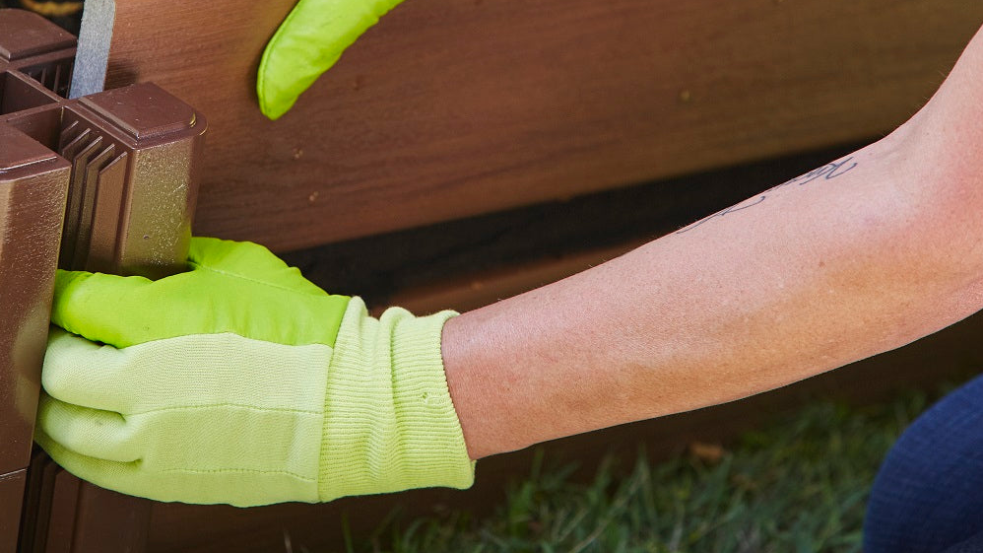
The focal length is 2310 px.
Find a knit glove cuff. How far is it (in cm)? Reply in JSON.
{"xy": [389, 408], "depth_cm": 106.9}
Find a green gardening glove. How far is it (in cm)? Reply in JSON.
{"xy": [244, 387], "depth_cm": 106.7}
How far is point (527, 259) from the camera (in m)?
1.405
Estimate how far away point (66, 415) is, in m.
1.082
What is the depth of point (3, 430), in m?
1.062
